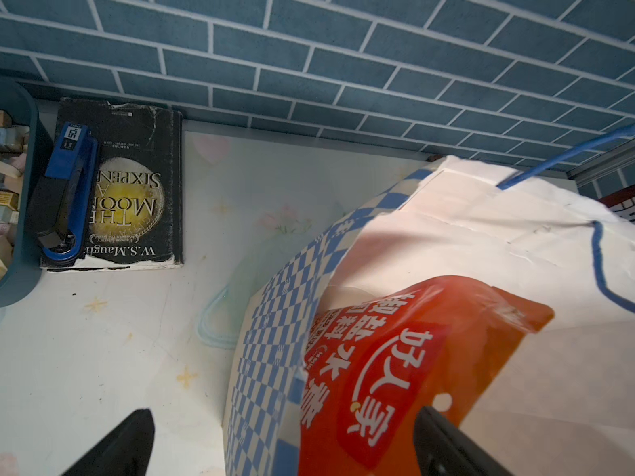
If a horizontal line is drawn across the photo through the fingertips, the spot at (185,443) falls below it.
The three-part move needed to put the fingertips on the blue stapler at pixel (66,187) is 22.6 centimetres to the left, 2.2 centimetres up and 22.4 centimetres forward.
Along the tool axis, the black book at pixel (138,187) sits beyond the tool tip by 29.0 centimetres.
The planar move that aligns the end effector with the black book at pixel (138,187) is 18.6 centimetres to the left and 0.6 centimetres up.
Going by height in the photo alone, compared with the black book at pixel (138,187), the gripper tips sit lower.
